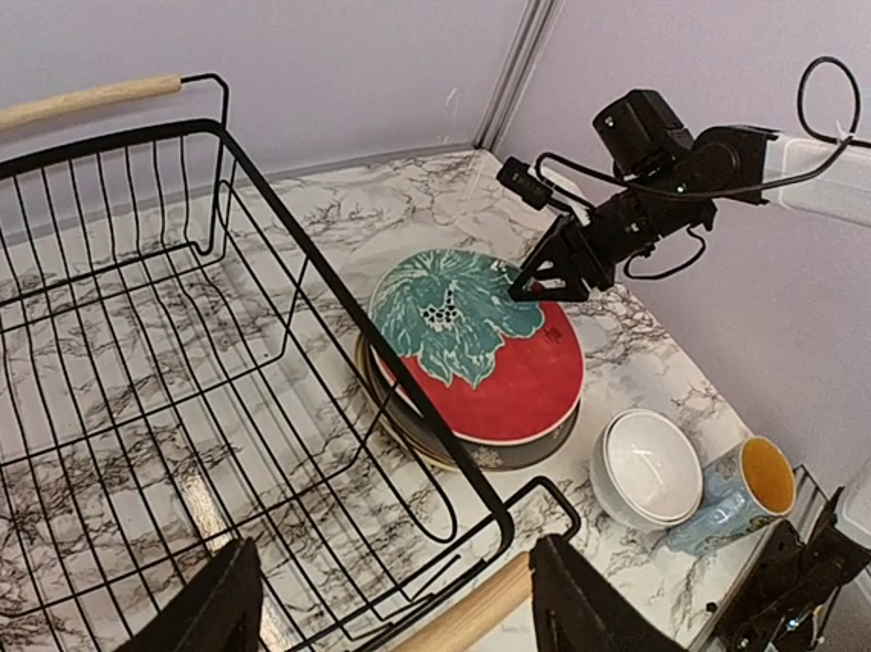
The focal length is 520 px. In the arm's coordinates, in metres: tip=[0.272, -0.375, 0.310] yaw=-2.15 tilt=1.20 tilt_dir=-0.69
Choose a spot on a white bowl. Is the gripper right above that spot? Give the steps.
White bowl: pixel (645, 469)
Where the gripper would land: below the image
Error right in the image ≈ 0.326 m
Error up in the image ≈ 0.159 m
Image right, in the arm's axes = (cos(yaw), sin(yaw)) = (cos(-2.15), sin(-2.15)) = (-0.547, -0.837)
Image up, in the arm's axes = (-sin(yaw), cos(yaw)) = (0.837, -0.547)
Move = error right × image right + error up × image up = 0.326 × (-0.547, -0.837) + 0.159 × (0.837, -0.547) = (-0.045, -0.360) m
Target = tip + move = (0.272, -0.375) + (-0.045, -0.360) = (0.227, -0.735) m
Distance to move = √((-0.045)² + (-0.360)²) = 0.363 m
Lined up (within 0.02 m)? 0.363 ≥ 0.02, so no
